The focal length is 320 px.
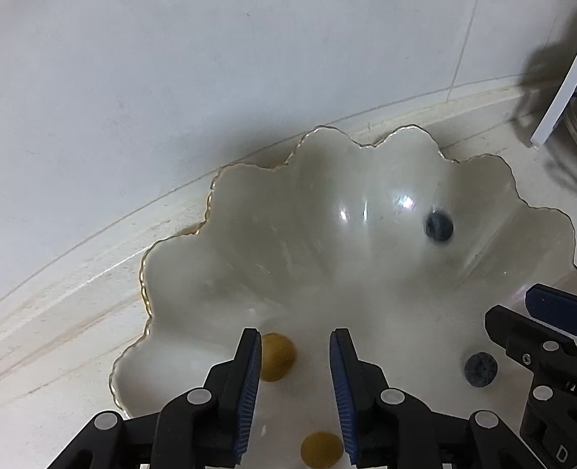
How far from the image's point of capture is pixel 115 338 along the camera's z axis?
199mm

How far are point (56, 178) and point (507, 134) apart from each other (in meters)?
0.418

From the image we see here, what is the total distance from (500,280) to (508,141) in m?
0.205

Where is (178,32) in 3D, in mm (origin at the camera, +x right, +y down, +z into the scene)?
(-48, -88, 110)

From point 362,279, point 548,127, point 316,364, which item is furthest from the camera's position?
point 548,127

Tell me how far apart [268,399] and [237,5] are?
0.678 feet

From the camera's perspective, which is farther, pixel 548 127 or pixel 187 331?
pixel 548 127

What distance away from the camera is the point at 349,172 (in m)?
0.195

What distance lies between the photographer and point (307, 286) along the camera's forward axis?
0.202 meters

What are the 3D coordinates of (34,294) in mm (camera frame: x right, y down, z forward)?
(-179, 38, 165)

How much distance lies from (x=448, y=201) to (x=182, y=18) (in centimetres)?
19.0

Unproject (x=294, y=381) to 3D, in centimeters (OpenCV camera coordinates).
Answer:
(0.3, 8.7, 17.3)

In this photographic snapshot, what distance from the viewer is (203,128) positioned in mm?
160

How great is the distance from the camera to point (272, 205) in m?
0.188

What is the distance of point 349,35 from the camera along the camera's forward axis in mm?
152

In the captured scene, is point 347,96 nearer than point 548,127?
Yes

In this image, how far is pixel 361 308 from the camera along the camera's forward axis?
0.645 ft

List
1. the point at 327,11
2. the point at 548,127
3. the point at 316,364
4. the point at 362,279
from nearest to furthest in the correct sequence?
1. the point at 327,11
2. the point at 316,364
3. the point at 362,279
4. the point at 548,127

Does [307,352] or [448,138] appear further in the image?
[448,138]

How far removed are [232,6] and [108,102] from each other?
0.228ft

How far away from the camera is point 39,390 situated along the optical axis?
17.5cm

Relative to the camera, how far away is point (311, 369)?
177 mm

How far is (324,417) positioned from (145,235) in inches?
6.19
